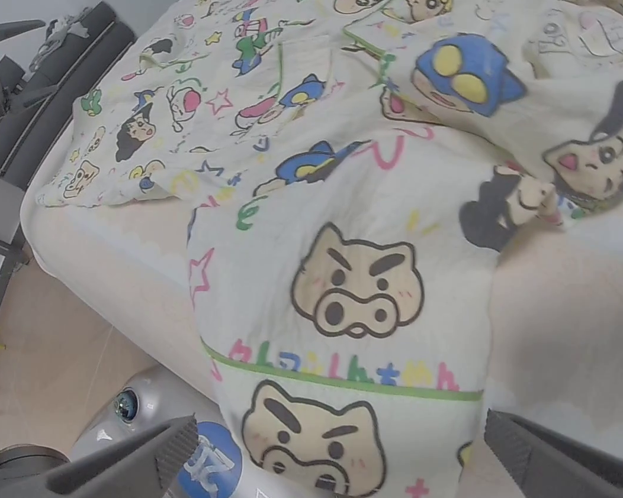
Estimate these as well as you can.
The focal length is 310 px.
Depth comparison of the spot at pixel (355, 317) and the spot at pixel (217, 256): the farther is the spot at pixel (217, 256).
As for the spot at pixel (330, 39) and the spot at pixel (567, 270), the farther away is the spot at pixel (330, 39).
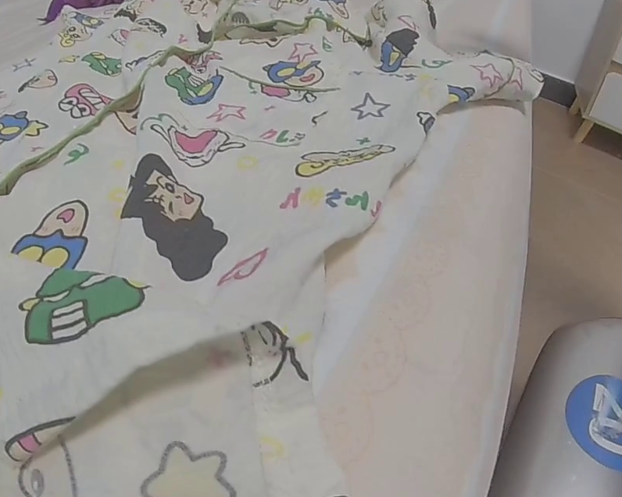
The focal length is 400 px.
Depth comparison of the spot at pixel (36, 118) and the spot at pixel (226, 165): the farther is the spot at pixel (36, 118).
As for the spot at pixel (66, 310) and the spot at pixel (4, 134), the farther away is the spot at pixel (4, 134).
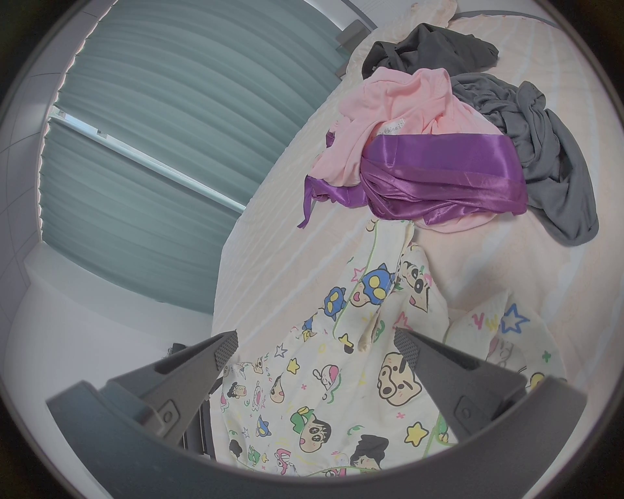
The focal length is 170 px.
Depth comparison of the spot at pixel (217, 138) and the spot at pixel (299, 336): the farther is the spot at pixel (217, 138).
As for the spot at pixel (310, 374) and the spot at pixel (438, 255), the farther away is the spot at pixel (310, 374).
